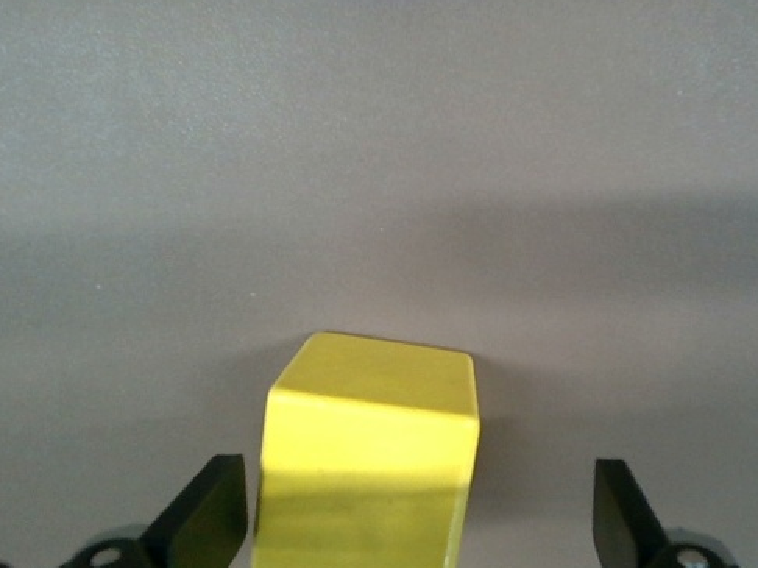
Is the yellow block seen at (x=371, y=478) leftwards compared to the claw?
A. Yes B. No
A. Yes

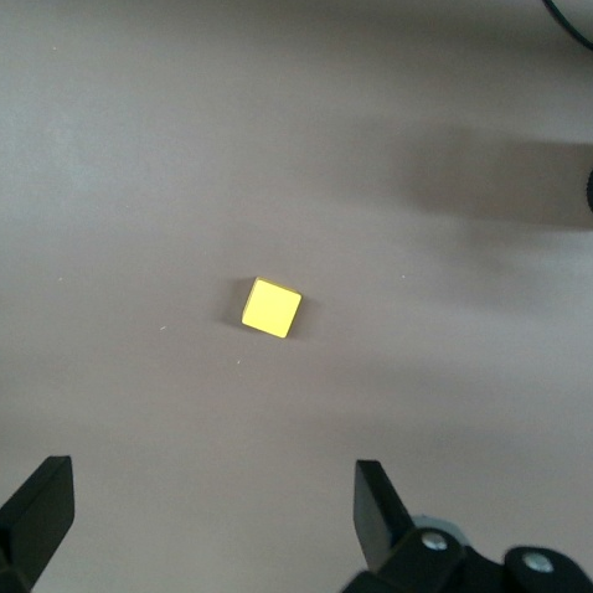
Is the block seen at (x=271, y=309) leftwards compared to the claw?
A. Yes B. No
B. No

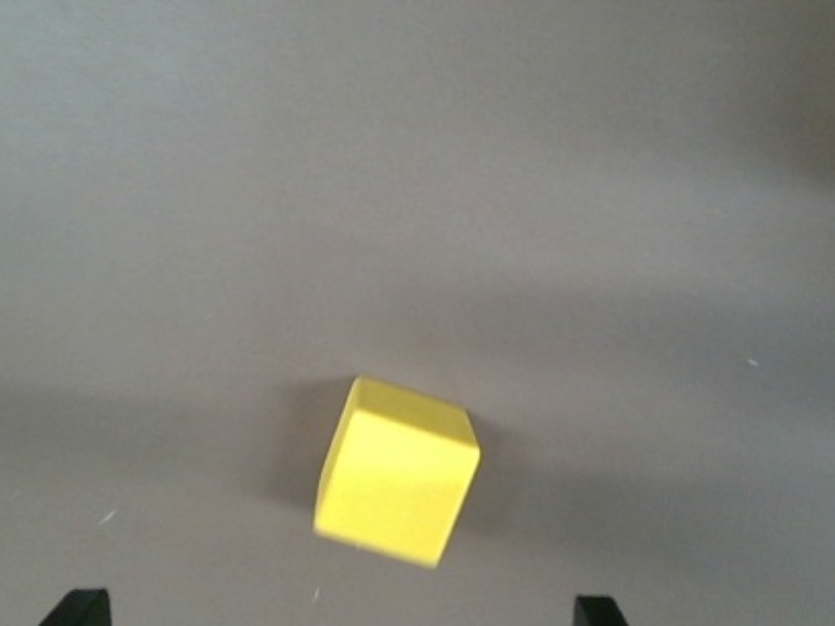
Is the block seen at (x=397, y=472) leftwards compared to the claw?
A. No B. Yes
A. No

